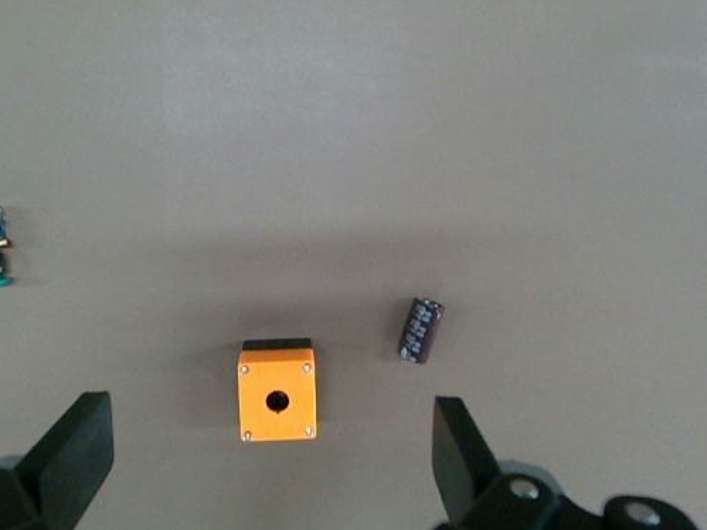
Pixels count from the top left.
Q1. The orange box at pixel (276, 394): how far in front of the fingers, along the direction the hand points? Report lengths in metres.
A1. 0.353 m

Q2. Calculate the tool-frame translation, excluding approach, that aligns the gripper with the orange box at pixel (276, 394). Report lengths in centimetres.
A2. 2.2 cm left, then 16.1 cm down

